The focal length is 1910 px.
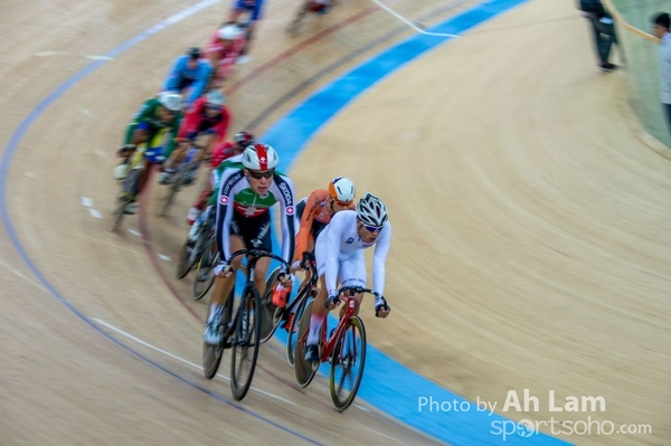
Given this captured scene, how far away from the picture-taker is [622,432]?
12648 mm

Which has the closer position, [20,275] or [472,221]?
[20,275]

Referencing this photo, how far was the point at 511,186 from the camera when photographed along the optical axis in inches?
766

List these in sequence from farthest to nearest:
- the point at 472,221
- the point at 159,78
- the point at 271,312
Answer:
the point at 159,78 → the point at 472,221 → the point at 271,312

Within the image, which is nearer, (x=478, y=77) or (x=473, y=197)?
(x=473, y=197)

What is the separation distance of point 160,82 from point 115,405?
1306 cm

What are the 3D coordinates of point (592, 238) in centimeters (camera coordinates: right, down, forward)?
(236, 14, 1759)

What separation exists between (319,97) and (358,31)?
12.9 ft

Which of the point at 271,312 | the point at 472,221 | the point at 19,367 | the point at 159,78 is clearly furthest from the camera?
the point at 159,78

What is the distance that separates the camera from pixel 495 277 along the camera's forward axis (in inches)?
652

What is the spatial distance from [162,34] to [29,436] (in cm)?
1688

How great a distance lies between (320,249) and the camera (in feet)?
41.5

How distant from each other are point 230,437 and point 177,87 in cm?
984

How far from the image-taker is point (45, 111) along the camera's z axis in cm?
2183

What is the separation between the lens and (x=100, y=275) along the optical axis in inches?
609

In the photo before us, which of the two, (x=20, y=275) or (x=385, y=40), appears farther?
(x=385, y=40)

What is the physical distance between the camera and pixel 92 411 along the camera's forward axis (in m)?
10.9

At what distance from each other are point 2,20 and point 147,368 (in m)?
14.4

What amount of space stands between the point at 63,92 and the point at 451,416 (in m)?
11.0

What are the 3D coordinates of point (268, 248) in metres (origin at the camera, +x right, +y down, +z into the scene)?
(-0.46, 0.18, 13.14)

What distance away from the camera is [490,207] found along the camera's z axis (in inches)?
739

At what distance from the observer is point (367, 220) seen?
11687mm

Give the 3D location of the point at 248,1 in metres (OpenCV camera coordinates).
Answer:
(-1.13, -2.88, 24.83)
